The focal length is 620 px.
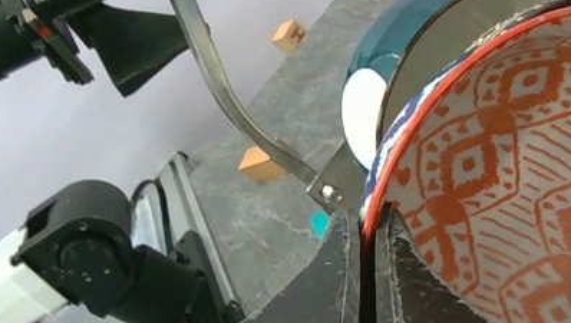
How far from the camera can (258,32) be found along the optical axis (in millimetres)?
798

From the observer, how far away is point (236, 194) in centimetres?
63.2

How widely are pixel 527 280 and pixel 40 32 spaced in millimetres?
330

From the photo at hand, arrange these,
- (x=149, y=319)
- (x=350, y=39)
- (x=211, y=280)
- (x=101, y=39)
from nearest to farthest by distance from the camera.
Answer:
(x=101, y=39), (x=149, y=319), (x=211, y=280), (x=350, y=39)

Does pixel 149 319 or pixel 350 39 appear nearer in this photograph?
pixel 149 319

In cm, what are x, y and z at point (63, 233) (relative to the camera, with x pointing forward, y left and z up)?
(47.2, 15.5, -5.1)

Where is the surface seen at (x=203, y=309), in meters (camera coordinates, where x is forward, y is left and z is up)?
(0.520, 0.064, -0.120)

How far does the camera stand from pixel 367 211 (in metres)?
0.126

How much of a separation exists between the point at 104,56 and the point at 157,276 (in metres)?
0.175

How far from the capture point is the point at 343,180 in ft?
1.210

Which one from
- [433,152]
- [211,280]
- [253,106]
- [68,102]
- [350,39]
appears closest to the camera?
[433,152]

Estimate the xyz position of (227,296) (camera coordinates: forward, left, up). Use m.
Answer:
(0.528, 0.045, -0.112)

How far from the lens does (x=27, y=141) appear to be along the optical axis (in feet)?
2.563

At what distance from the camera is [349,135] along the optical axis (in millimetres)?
259

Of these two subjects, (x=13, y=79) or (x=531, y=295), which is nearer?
(x=531, y=295)

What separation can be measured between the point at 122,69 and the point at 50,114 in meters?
0.354

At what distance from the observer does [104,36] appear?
46.4cm

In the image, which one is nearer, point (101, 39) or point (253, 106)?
point (101, 39)

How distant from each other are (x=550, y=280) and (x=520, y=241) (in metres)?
0.014

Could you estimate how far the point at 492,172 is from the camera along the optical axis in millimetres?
162

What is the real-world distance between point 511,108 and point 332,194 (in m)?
0.211

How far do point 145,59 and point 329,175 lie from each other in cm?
17.6

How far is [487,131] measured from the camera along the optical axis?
0.517 ft
